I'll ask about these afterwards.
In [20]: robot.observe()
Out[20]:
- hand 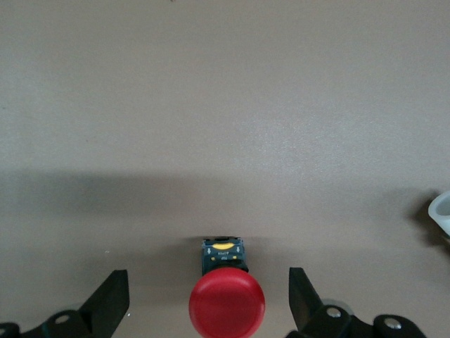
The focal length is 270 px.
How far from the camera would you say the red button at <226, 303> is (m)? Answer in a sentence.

Measured from the camera, the red button at <226, 303> is 0.136 m away.

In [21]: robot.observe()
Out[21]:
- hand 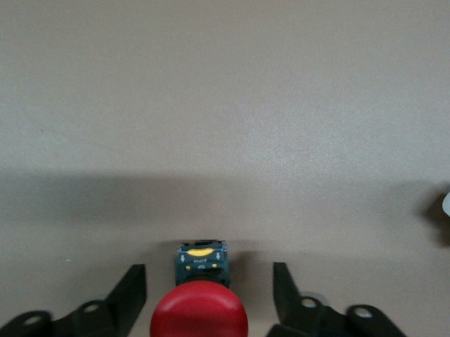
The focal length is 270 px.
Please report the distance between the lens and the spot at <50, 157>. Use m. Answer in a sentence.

In this image, the depth of the spot at <50, 157> is roughly 0.172 m.

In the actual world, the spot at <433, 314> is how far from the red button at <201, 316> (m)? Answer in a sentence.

The estimated distance from the red button at <201, 316> to the spot at <433, 314> is 0.185 m.

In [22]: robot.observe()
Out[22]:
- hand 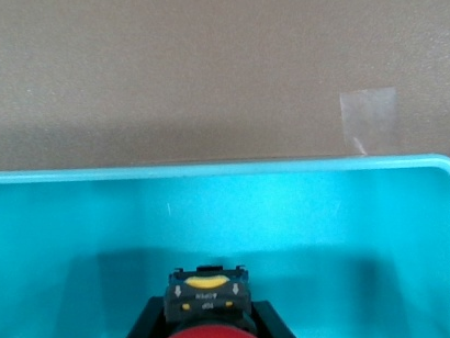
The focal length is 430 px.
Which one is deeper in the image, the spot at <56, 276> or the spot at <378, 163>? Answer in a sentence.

Depth comparison of the spot at <378, 163> and the spot at <56, 276>: the farther is the spot at <56, 276>.

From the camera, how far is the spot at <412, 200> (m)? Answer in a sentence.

As far as I can tell, the spot at <412, 200> is 0.145 m from the camera.

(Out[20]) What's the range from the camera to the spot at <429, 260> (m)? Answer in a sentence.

From where the picture was taken, the spot at <429, 260> is about 0.222 m away.

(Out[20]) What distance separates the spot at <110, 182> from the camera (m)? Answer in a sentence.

Relative to the camera, the spot at <110, 182> sits at a depth of 0.204 m.

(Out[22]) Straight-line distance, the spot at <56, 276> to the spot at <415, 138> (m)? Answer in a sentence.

As the crow flies, the spot at <56, 276> to the spot at <415, 138> is 0.157 m.

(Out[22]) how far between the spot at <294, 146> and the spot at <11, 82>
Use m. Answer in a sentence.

The real-world distance between the spot at <294, 146> and the spot at <11, 82> is approximately 0.130 m.

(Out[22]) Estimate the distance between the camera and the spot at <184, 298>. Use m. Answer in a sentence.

The camera sees the spot at <184, 298> at a depth of 0.137 m.

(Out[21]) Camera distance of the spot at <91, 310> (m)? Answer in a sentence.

The depth of the spot at <91, 310> is 0.107 m.

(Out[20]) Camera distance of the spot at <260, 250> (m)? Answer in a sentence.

The distance from the camera to the spot at <260, 250> is 0.212 m.

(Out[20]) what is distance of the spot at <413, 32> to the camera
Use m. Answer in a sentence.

As far as I can tell, the spot at <413, 32> is 0.217 m from the camera.

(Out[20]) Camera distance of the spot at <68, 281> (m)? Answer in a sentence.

The distance between the lens and the spot at <68, 281> is 0.203 m.

